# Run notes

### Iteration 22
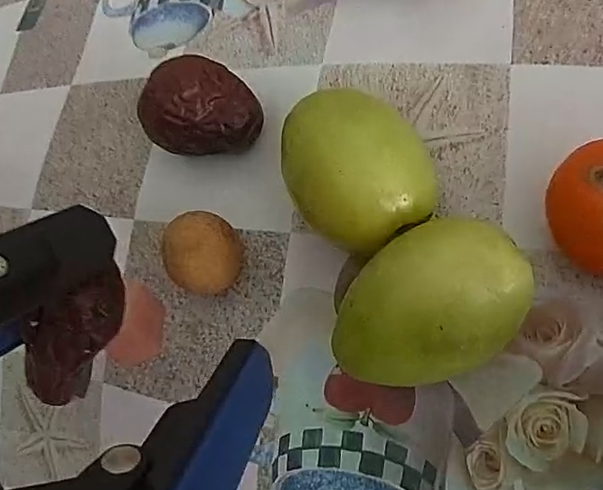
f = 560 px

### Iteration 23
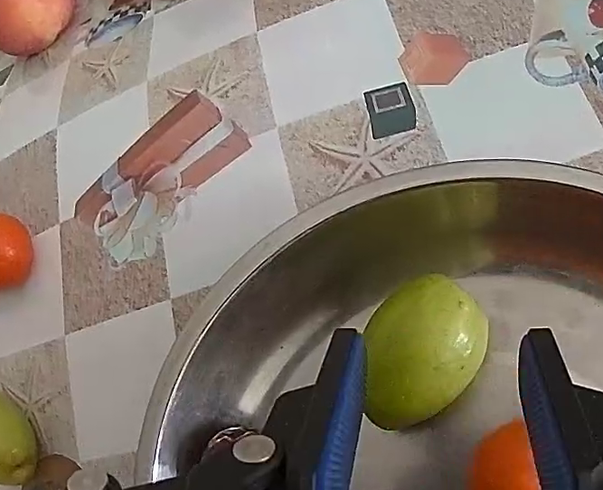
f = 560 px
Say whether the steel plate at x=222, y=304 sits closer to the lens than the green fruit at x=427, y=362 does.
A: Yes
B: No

B

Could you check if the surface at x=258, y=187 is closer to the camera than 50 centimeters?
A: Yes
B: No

A

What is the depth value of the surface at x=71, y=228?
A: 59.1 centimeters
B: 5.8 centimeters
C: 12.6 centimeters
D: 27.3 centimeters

D

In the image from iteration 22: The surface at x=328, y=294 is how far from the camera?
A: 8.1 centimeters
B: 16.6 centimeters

B

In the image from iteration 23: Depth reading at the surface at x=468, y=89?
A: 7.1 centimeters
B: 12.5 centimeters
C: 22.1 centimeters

C

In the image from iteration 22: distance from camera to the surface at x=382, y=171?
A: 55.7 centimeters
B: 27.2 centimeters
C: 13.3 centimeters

C

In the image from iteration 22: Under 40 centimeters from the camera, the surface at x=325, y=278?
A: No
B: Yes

B

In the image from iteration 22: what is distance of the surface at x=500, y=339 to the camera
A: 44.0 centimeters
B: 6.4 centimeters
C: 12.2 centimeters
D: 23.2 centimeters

C

